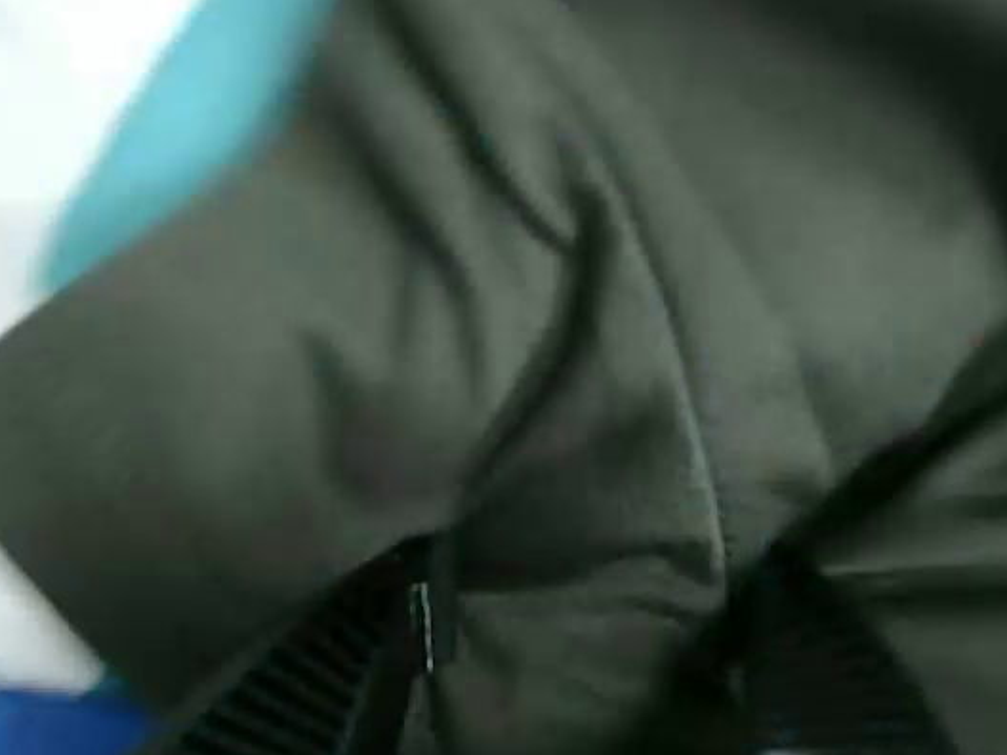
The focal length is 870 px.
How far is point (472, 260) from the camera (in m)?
0.114
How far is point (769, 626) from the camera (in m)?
0.103
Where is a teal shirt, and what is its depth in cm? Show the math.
Position in the image: (193, 136)
Edge pixels: (134, 100), (231, 161)
Apparent size = sqrt((231 - 134)^2 + (161 - 100)^2) = 115 px
Physical size: about 1.4 cm
Depth = focal length * physical size / apparent size = 870 * 1.4 / 115 = 10.6 cm
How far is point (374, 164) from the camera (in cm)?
11.3
